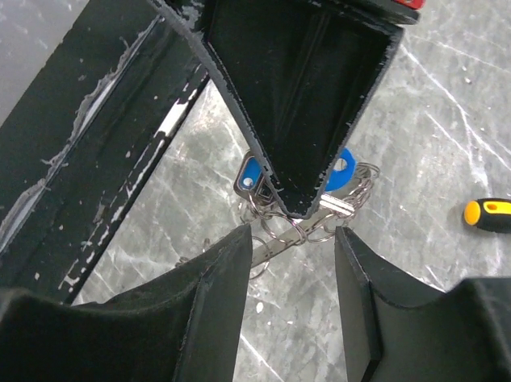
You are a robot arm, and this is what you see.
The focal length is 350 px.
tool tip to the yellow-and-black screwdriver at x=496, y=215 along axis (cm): 9.4
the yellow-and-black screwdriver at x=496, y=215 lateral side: right
